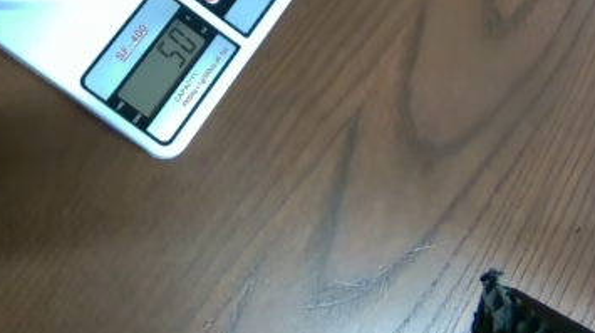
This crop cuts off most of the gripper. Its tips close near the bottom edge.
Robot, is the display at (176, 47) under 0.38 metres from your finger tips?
Yes
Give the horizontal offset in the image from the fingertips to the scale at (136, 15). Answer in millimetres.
Left 43 millimetres
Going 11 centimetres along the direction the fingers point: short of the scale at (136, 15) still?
Yes
